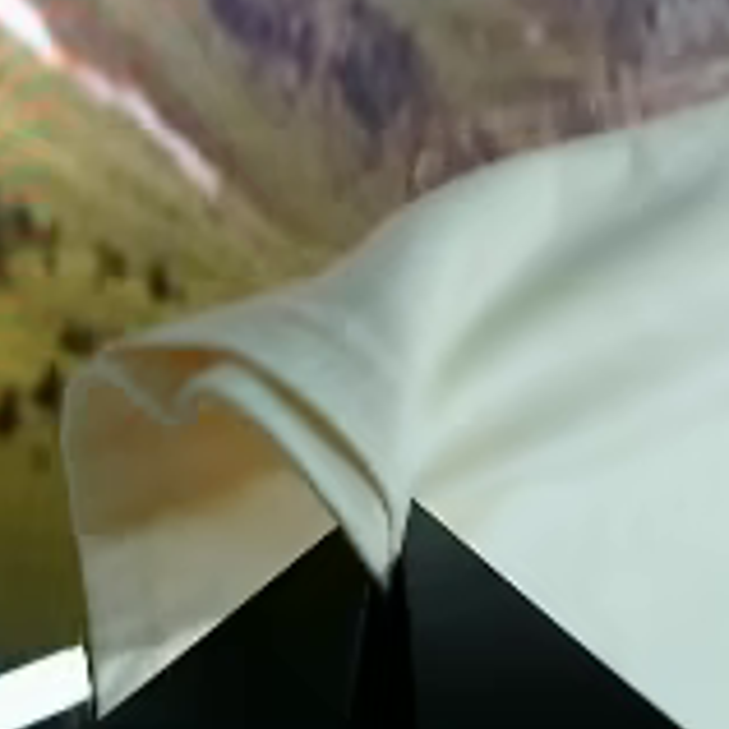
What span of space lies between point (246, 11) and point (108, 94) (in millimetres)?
32

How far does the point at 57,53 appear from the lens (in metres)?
0.184

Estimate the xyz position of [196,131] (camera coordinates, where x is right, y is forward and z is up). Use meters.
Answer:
(-0.031, 0.206, 0.043)

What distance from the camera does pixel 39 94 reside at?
0.184 metres

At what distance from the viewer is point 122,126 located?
0.196 meters

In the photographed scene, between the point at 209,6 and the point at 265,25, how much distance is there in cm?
1.3

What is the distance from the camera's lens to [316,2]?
0.706ft

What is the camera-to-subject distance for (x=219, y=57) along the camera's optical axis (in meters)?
0.205

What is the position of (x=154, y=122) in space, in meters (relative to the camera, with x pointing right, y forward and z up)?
(-0.038, 0.200, 0.043)

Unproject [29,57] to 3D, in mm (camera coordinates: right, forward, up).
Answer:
(-54, 181, 50)

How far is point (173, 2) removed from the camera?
0.195 metres

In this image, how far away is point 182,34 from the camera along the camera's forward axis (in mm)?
198

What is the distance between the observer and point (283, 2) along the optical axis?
210 millimetres

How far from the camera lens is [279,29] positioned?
0.694ft
